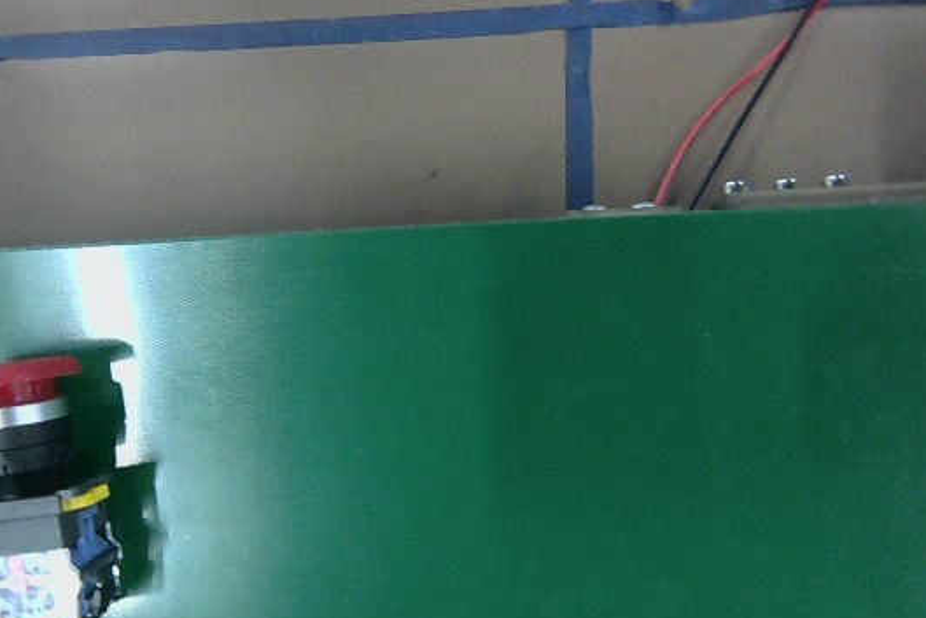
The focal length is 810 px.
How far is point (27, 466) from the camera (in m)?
0.234
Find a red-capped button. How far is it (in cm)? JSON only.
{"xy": [14, 382], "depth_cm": 23.5}
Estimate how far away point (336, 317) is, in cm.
24.2
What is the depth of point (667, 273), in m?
0.233
